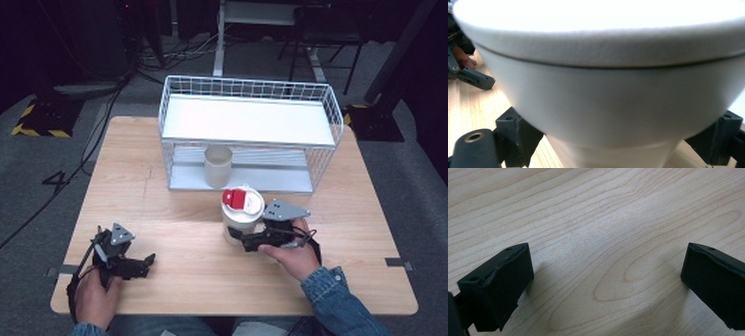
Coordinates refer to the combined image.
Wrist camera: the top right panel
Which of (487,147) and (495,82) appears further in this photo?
(495,82)

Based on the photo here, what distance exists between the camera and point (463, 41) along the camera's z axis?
253mm

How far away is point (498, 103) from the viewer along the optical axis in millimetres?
212

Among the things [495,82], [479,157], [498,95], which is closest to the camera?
[479,157]

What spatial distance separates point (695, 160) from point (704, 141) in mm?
89

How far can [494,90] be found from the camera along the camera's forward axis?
0.767 feet

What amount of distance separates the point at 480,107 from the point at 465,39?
13.0 cm

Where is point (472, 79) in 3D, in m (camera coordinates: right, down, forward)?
(-0.177, -0.006, 0.217)

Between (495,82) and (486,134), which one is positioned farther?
(495,82)

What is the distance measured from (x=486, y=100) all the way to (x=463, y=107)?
29 mm

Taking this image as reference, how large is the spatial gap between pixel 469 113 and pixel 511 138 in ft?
0.618

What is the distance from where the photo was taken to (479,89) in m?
0.238

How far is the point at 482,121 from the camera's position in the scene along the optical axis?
188 mm

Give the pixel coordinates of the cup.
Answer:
(606, 94)

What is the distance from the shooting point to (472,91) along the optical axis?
0.234m

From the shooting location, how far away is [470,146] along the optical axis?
5.6cm

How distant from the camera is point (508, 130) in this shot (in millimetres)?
65

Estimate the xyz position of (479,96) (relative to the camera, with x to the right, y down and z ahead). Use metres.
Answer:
(-0.174, 0.020, 0.224)
